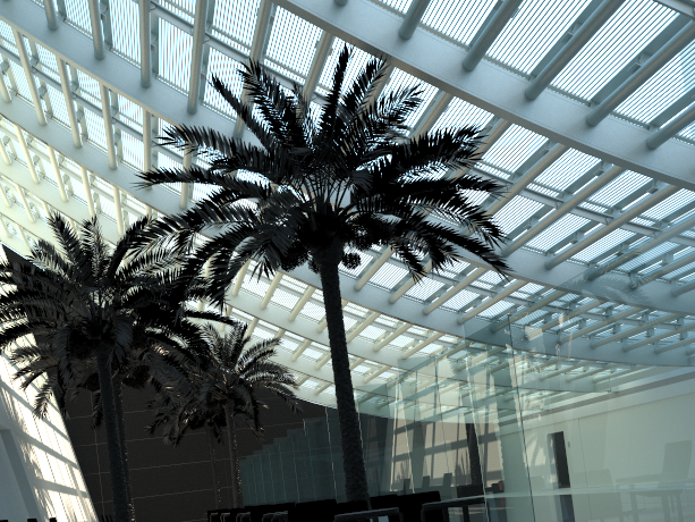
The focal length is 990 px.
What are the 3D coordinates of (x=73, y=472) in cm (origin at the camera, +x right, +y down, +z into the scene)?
(-1021, 782, 3639)

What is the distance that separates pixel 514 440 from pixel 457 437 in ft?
7.49

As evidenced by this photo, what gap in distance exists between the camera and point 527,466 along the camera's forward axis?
10015 millimetres

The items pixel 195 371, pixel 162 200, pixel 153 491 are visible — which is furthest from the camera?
pixel 153 491

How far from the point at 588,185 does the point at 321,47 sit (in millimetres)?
4776

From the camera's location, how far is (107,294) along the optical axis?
19279 millimetres

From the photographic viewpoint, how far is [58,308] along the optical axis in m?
18.9

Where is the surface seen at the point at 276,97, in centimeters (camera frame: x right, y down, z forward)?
(-89, -203, 1314)

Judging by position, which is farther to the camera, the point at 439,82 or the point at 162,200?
the point at 162,200

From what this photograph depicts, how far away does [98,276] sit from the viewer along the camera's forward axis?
59.8 ft

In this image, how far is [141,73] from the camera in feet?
62.9

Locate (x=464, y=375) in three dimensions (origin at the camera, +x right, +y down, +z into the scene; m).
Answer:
(1.42, 1.37, 11.89)

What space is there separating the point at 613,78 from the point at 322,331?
745 inches

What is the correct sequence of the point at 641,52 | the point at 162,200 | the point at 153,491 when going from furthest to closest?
the point at 153,491 → the point at 162,200 → the point at 641,52

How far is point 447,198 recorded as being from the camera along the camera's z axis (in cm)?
1392

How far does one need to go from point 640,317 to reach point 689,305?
73cm

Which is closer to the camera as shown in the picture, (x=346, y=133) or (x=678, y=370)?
(x=678, y=370)

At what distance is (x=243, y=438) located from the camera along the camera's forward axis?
42790mm

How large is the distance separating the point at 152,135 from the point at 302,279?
5306 mm

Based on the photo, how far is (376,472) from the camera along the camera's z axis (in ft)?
50.5

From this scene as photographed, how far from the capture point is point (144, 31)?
17500 mm

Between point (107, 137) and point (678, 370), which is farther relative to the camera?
point (107, 137)

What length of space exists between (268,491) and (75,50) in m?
14.4
